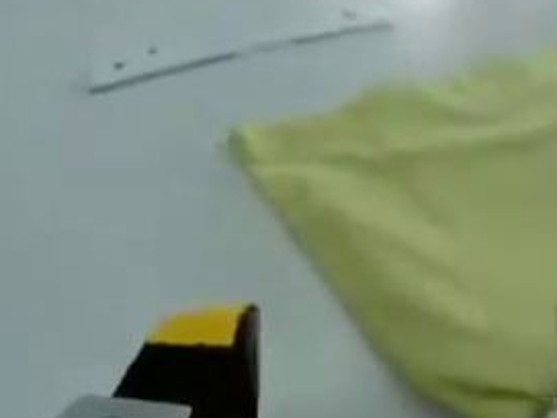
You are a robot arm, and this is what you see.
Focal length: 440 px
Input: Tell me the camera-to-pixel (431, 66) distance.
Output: 321 millimetres
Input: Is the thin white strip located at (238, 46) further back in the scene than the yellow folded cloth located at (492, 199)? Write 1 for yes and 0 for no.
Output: 1
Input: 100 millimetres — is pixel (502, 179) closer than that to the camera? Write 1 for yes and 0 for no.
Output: 0
